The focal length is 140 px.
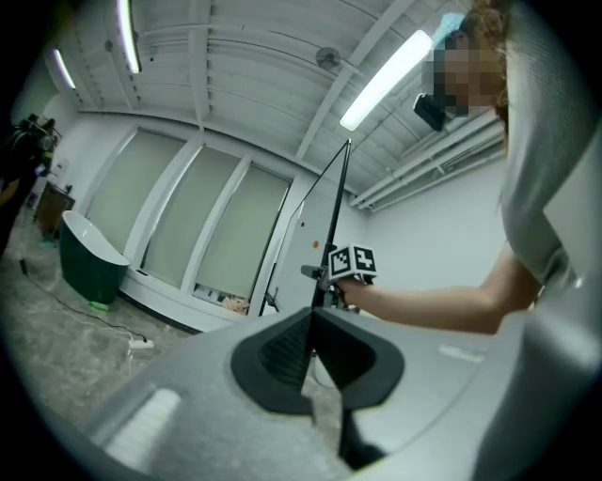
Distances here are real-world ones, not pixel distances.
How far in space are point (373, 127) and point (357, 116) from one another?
44.4cm

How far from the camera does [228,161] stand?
185.0 centimetres

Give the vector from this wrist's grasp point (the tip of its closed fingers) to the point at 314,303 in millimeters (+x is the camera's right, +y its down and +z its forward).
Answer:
(15, 124, 252)

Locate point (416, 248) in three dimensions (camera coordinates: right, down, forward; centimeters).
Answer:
(130.2, 12.4, 143.9)

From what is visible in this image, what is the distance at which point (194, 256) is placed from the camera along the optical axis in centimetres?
134.4

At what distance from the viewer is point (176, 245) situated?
4.569 ft

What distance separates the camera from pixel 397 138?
52.74 inches

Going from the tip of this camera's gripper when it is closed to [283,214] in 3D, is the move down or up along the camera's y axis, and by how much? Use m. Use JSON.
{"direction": "up", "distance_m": 0.374}

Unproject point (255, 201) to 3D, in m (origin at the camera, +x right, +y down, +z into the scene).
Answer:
(-0.709, -0.513, 1.890)

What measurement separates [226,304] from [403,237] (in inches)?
93.09

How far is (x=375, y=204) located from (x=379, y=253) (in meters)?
0.951

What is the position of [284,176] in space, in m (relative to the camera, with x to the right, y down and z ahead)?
(-0.348, -0.999, 2.164)

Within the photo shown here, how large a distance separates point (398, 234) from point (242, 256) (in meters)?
2.077

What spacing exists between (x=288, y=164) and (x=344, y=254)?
221.9 cm

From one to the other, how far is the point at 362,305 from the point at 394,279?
5.475 ft

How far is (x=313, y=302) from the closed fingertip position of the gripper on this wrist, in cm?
28.6

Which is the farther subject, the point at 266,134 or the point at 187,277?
the point at 266,134

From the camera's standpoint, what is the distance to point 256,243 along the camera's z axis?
176.1 cm

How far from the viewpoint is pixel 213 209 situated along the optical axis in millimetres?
1543

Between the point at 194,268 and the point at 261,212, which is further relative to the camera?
the point at 261,212

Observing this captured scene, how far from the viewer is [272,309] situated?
1557 millimetres

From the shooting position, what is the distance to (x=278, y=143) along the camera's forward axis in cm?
185.5

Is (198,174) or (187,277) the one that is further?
(198,174)

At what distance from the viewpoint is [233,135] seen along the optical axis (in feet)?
5.566

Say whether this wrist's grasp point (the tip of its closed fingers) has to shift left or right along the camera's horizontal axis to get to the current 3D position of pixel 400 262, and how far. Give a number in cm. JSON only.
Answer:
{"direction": "right", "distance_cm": 116.8}
